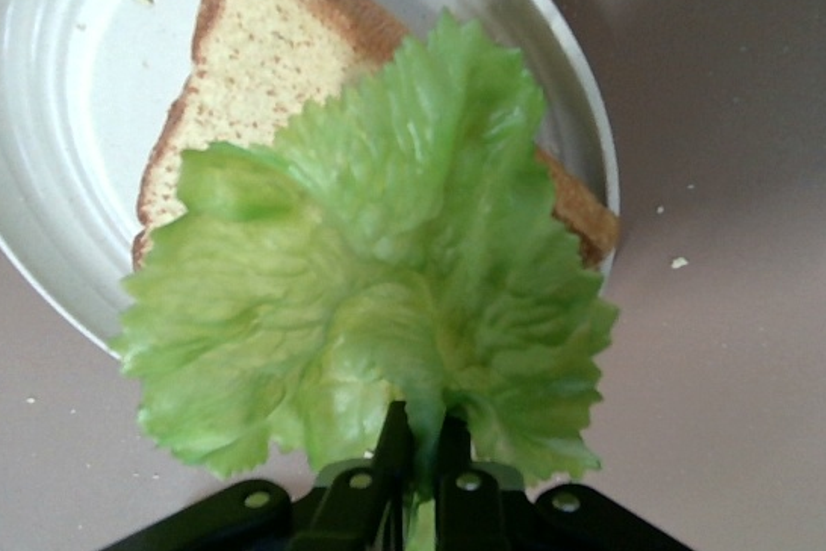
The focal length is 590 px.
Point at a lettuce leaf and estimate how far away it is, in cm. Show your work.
Pixel: (368, 261)
Edges: (127, 375), (563, 227)
Size in pixels = √((563 − 127)² + (375 − 227)²) = 460 px
True size ≈ 10.9 cm
Distance from the camera = focal length × true size ÷ size in pixels = 590 × 10.9 ÷ 460 = 14.0 cm
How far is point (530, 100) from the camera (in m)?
0.136
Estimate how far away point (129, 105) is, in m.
0.177
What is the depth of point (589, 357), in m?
0.145
